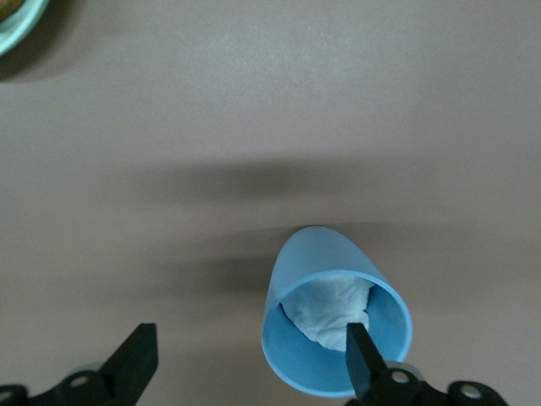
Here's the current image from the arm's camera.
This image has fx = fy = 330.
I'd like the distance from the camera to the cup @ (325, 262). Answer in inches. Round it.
About 7 in.
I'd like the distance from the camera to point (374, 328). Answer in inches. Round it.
About 8 in.
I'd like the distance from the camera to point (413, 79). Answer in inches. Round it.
About 9 in.
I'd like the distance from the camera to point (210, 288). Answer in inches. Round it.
About 11 in.
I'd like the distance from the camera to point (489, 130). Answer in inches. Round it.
About 10 in.
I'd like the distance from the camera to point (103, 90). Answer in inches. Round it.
About 9 in.
